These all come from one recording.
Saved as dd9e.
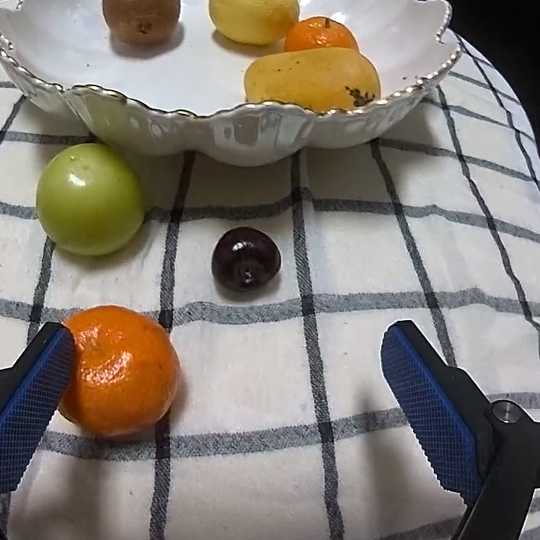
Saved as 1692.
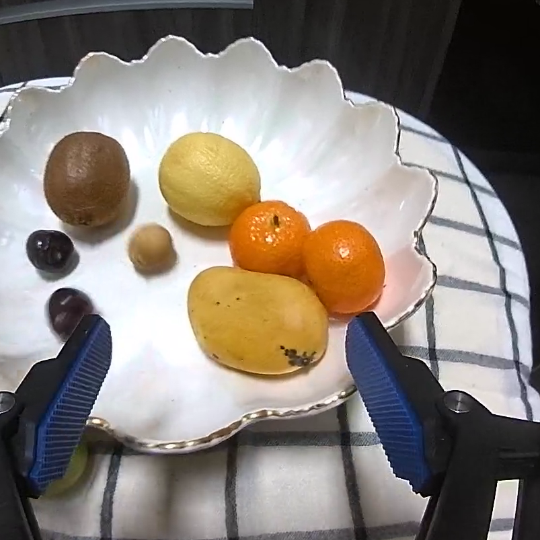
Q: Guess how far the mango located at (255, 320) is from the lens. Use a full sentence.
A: Seen from the camera, the mango located at (255, 320) lies at a depth of 178 millimetres.
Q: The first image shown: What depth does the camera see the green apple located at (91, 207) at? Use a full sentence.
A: The distance between the lens and the green apple located at (91, 207) is 155 millimetres.
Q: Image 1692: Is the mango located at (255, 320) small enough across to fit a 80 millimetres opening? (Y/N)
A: Y
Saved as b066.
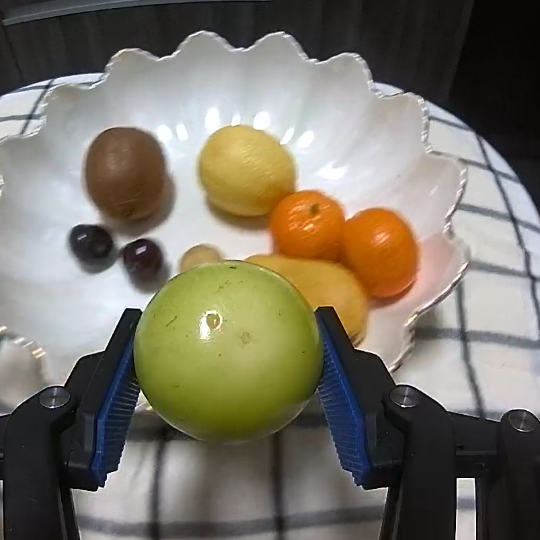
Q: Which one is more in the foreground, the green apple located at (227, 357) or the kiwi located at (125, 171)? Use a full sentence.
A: Of the green apple located at (227, 357) and the kiwi located at (125, 171), the one in front from the camera's view is the green apple.
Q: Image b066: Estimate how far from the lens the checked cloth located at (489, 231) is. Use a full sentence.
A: From where the picture was taken, the checked cloth located at (489, 231) is about 259 millimetres away.
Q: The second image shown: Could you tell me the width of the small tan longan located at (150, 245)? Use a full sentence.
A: The real width of the small tan longan located at (150, 245) is roughly 26 millimetres.
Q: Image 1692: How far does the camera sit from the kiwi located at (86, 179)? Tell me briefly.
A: The depth of the kiwi located at (86, 179) is 233 millimetres.
